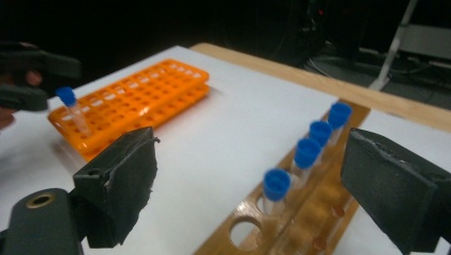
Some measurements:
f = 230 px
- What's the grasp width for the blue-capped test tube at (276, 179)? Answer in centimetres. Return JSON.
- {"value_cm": 1.5}
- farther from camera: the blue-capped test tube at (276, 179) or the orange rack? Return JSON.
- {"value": "orange rack"}
